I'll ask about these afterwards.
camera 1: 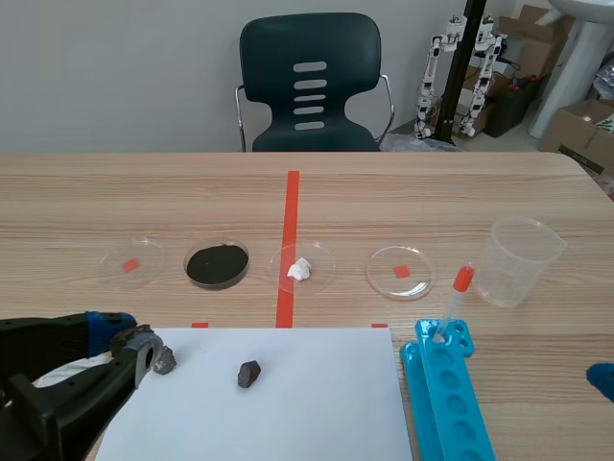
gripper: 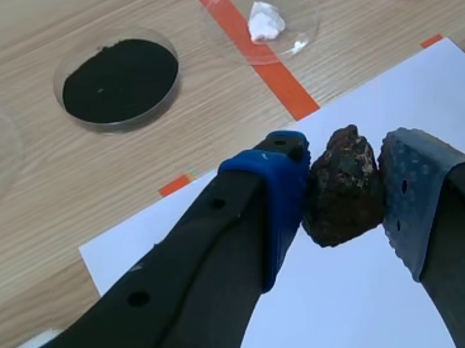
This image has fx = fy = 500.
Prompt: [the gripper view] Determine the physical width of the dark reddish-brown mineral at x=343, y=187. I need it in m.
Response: Around 0.021 m, I'd say.

